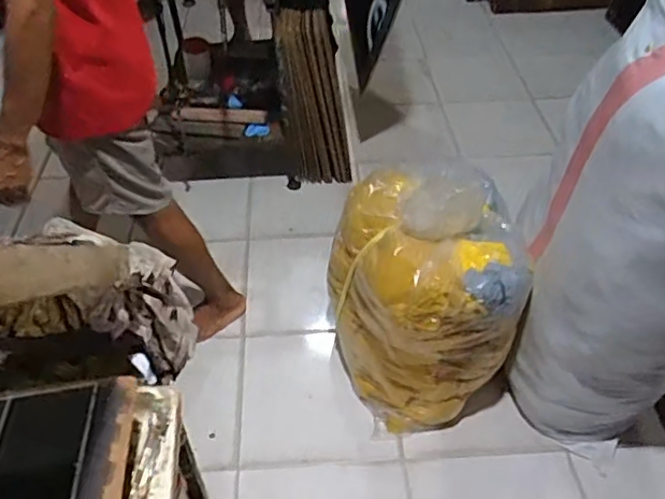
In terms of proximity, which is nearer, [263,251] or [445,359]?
[445,359]

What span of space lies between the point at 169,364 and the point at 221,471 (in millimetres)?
718

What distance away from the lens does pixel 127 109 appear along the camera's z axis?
1318 millimetres

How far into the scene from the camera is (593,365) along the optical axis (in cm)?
128.7

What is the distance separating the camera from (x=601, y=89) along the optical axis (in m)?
1.269

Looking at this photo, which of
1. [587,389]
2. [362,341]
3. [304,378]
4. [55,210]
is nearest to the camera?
[587,389]

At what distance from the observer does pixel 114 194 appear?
4.601ft

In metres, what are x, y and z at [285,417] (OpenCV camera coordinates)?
(-0.122, 0.435, 1.579)

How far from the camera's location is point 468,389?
1470mm

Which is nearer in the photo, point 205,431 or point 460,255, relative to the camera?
point 460,255

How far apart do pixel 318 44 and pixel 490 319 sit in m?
1.180

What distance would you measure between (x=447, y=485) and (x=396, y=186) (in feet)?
2.389

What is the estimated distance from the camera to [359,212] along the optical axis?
1453 millimetres

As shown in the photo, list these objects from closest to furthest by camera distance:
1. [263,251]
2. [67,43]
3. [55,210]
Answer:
[67,43], [263,251], [55,210]

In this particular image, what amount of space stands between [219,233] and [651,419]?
1.469 m

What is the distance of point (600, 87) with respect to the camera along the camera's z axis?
50.06 inches

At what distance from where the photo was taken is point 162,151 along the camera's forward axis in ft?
7.165

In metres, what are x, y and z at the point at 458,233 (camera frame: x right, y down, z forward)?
(0.279, -0.034, 1.360)

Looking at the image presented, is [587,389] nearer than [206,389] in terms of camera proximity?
Yes

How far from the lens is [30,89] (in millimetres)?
1110

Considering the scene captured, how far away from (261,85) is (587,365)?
1.598 m

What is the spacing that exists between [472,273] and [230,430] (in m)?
0.732

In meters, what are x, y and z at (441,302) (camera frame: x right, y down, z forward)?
(0.221, 0.108, 1.249)
